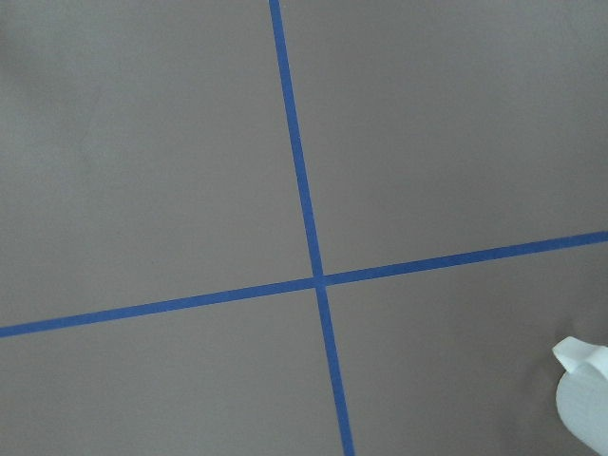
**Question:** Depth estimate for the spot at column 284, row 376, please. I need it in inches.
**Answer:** It's roughly 16.2 in from the lens.

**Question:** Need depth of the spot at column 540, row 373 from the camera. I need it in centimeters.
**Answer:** It's 39.3 cm away.

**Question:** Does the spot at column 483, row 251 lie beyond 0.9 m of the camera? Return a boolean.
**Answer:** False

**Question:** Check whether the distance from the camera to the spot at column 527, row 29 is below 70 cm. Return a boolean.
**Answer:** True

